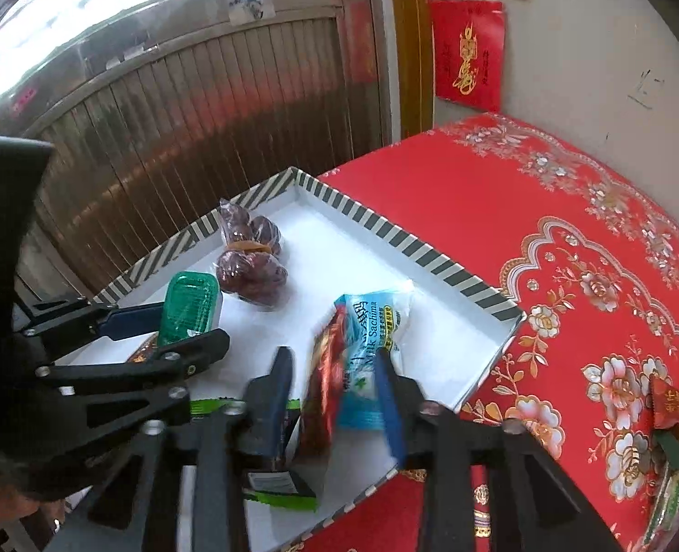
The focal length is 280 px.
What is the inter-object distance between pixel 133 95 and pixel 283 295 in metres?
0.37

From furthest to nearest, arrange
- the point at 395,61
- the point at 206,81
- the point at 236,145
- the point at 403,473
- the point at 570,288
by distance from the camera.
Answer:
the point at 395,61 → the point at 236,145 → the point at 206,81 → the point at 570,288 → the point at 403,473

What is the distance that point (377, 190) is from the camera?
0.888ft

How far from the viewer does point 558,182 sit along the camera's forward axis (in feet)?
0.88

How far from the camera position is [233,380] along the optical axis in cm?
15.8

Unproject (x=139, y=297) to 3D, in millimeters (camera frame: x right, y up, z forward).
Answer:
(-176, -19, 202)

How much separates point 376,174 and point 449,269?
0.17 m

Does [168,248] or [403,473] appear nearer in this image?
[403,473]

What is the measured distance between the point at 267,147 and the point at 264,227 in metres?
0.33

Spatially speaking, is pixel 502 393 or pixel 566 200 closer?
pixel 502 393

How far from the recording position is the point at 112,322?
4.79 inches

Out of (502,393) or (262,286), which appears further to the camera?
(262,286)

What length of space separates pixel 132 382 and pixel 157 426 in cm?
3.6

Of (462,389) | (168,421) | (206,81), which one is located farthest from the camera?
(206,81)

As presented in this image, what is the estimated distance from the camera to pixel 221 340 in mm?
145

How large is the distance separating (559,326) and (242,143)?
49.0 cm

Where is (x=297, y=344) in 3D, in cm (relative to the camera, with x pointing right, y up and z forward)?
(-2.6, -4.2, 17.0)

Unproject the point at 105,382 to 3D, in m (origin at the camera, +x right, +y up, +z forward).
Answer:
(-0.087, -0.040, 0.072)

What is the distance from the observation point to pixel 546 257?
0.19m

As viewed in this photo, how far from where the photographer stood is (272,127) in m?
0.44

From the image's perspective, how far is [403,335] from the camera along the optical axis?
0.540 feet

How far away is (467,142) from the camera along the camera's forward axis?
33.9cm

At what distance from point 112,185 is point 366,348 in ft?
1.40
